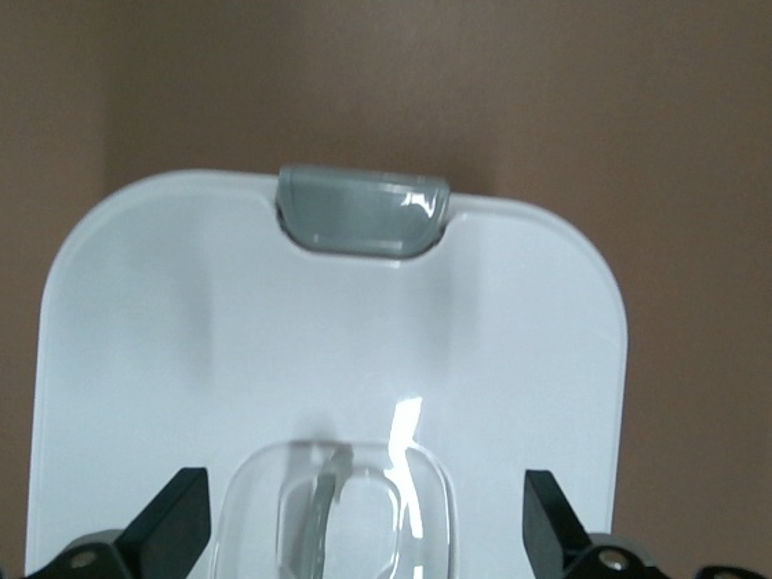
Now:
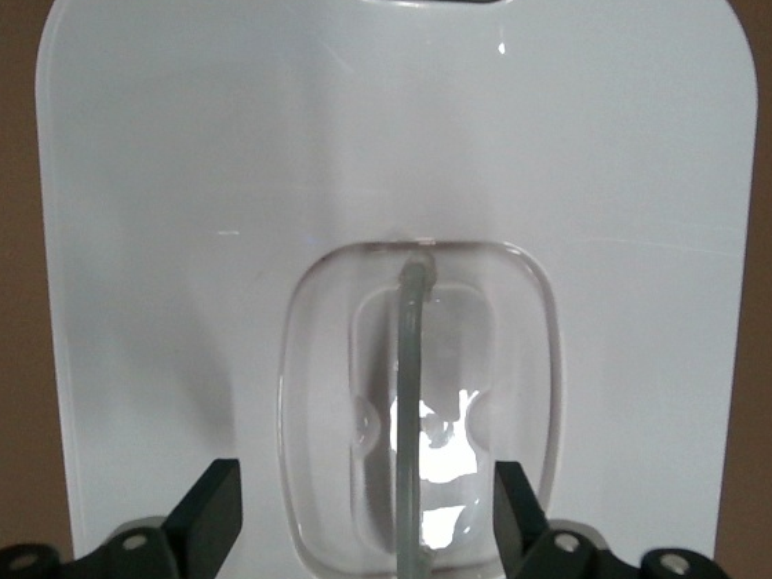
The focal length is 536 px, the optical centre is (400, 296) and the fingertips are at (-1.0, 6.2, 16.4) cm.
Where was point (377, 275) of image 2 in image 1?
[305, 465]
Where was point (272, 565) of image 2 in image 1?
out of view
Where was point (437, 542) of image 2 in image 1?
out of view
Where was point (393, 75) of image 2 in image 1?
[327, 311]
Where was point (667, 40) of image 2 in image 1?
[551, 292]
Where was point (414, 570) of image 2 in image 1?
out of view
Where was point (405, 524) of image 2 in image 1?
out of view
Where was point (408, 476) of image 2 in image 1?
out of view
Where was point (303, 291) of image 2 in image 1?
[243, 474]
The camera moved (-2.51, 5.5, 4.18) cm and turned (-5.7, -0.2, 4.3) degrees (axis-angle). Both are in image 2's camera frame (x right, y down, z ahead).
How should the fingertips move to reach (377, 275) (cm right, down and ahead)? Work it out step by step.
Same point in image 1: (305, 465)
Lens distortion: small
With the camera's turn undone = (305, 465) rotated by (5.7, 0.2, -4.3) degrees = (320, 414)
Shift in y = 414 - 275 = 139 px
Pixels from centre = 414 - 296 = 118 px
Depth = (focal length * move down - pixels from centre * move ahead) / shift = (536 * 5.5 - 118 * 4.18) / 139 = (2948 - 493.24) / 139 = 2454.76 / 139 = 17.7 cm
Right of the camera = (x - centre x) * depth / focal length = (377 - 400) * 17.7 / 536 = -0.8 cm
Down from the camera = (y - centre y) * depth / focal length = (275 - 296) * 17.7 / 536 = -0.7 cm
Offset = (right, down, depth) - fingertips = (-0.8, -0.7, 17.7) - (-1.0, 6.2, 16.4) = (0.2, -6.9, 1.3) cm
Between the fingers? no
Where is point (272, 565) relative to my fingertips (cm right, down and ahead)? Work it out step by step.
Same point in image 1: out of view, so can't triangulate
Depth by eye: about 18.7 cm
Right of the camera = (x - centre x) * depth / focal length = (272 - 400) * 18.7 / 536 = -4.5 cm
Down from the camera = (y - centre y) * depth / focal length = (565 - 296) * 18.7 / 536 = 9.4 cm
Offset = (right, down, depth) - fingertips = (-4.5, 9.4, 18.7) - (-1.0, 6.2, 16.4) = (-3.5, 3.2, 2.3) cm
Between the fingers? no
